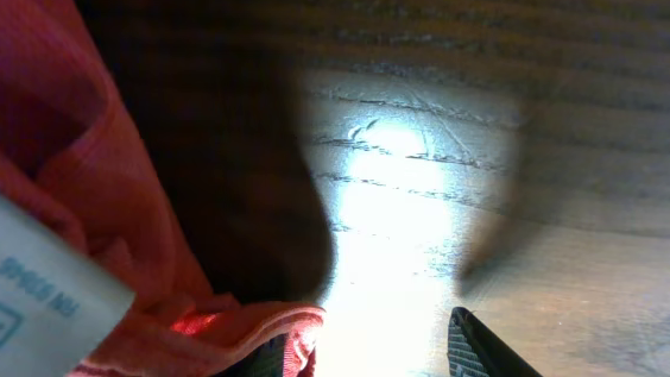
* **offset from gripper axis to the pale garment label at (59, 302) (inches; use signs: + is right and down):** [-1.5, -1.5]
